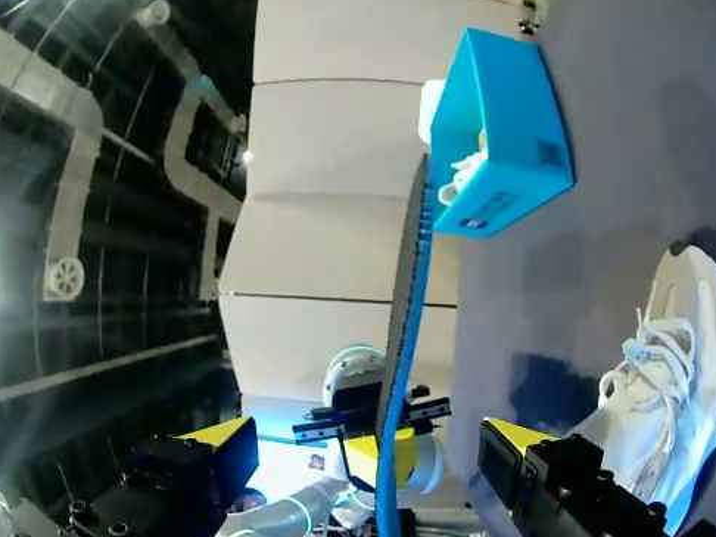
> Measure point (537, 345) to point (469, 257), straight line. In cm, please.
Roughly 42.7 centimetres in a straight line.
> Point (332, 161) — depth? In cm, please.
Looks like 192.3 centimetres.
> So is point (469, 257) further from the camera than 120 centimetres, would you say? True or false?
false
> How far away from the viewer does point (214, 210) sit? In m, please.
I'd say 6.415 metres.
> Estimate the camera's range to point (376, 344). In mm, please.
I'd say 1737 millimetres.
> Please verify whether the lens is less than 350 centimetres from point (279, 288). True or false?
true
